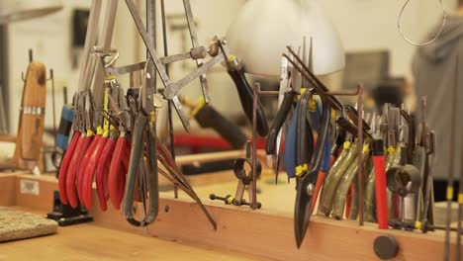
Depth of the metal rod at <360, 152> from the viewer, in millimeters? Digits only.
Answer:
1108
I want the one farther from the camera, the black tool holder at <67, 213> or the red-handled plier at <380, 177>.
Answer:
black tool holder
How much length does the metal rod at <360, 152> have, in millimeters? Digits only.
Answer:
159
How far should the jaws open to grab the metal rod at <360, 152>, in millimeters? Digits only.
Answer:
6
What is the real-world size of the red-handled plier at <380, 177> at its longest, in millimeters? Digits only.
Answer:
125
